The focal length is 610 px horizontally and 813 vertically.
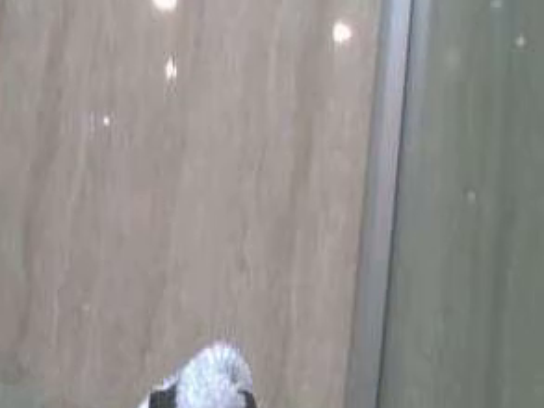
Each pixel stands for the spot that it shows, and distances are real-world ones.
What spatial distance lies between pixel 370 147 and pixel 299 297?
0.565ft

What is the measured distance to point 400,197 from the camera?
75.9cm

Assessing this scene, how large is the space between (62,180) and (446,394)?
1.677 ft

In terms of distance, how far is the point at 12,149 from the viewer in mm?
735

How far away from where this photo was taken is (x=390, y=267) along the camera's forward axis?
29.54 inches

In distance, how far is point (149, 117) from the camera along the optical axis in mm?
767

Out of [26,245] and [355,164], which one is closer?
[26,245]

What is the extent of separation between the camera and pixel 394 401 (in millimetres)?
721

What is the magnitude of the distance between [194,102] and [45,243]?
0.765 feet

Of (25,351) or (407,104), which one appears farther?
(407,104)

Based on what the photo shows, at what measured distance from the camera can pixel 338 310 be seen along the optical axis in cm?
77.6

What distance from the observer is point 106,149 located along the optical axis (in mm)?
754

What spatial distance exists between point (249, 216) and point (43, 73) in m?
0.302

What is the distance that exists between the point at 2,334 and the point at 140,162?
9.32 inches

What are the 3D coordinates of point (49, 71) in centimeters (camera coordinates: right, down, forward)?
(-28.8, -13.1, 75.4)

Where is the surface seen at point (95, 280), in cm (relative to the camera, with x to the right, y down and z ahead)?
(-21.9, 7.2, 73.2)

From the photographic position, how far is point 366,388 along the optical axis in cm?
73.4

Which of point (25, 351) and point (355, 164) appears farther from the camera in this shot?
point (355, 164)

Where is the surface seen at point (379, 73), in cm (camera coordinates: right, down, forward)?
(13.6, -12.7, 81.6)

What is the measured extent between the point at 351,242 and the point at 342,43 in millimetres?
196

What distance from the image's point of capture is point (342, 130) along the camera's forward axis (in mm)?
806
